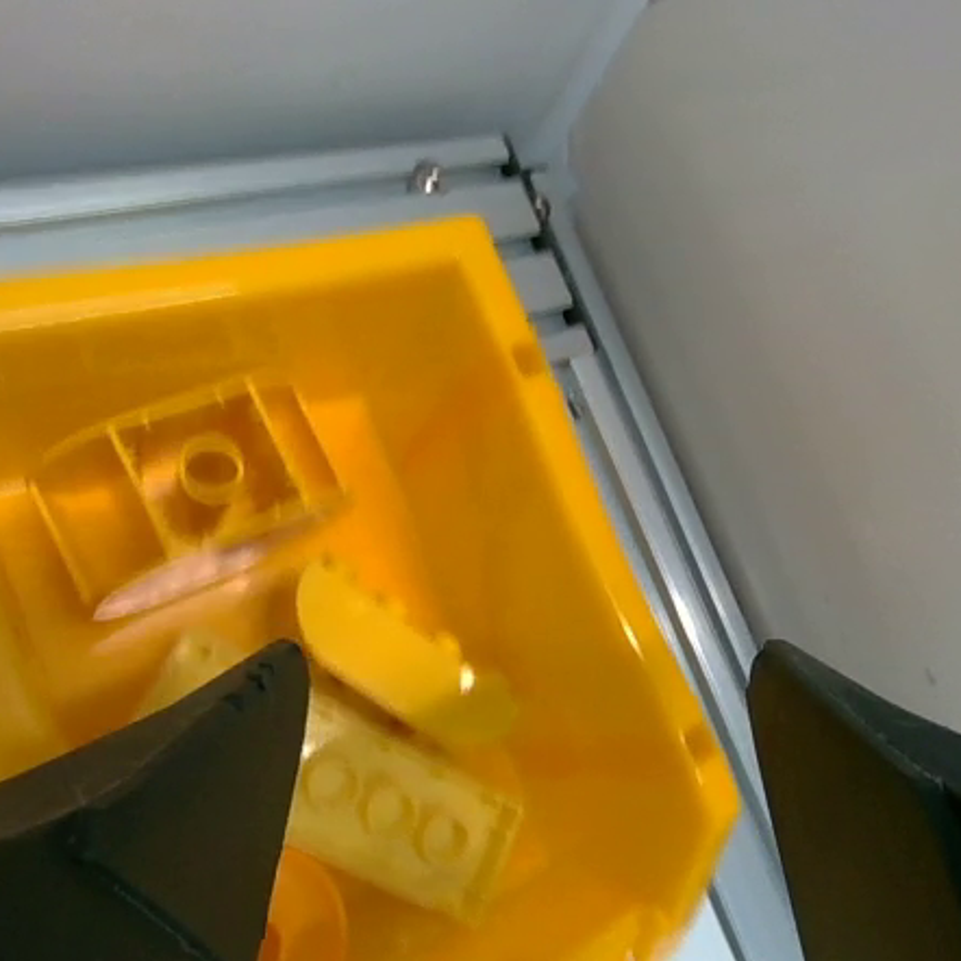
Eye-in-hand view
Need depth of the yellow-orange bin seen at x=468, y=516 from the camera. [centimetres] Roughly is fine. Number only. 21
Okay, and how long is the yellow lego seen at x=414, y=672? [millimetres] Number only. 61
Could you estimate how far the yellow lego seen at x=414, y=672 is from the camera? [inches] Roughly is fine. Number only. 8
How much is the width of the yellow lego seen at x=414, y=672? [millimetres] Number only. 19
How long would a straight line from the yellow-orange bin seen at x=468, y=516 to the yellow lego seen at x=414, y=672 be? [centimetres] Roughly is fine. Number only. 4
